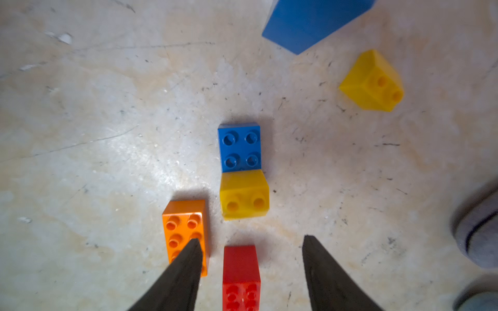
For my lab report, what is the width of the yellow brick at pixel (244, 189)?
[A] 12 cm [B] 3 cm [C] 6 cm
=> B
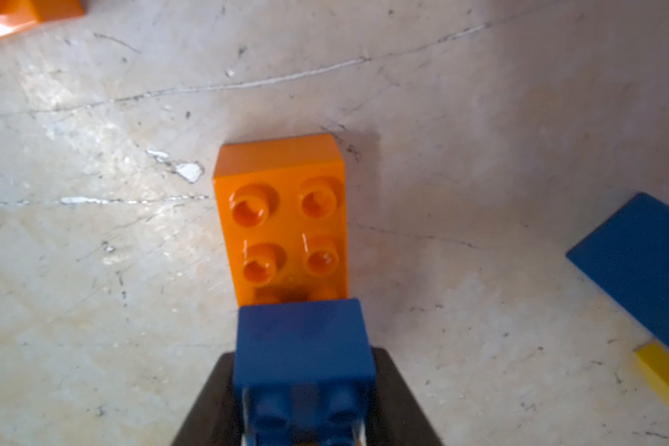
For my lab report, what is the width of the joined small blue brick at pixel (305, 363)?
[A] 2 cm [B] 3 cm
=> B
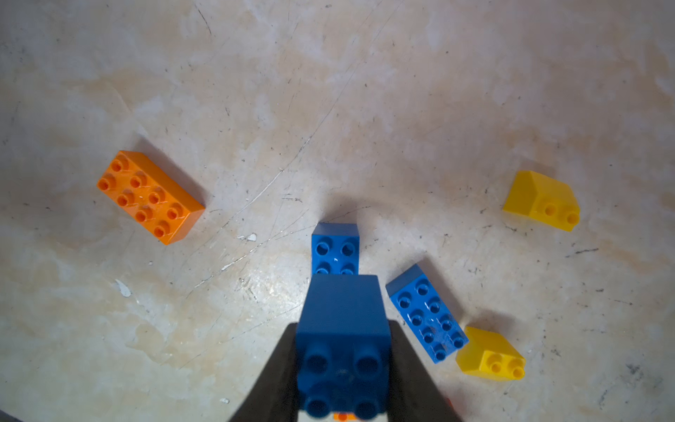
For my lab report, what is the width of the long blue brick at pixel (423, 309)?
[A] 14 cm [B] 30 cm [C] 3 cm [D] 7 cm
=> C
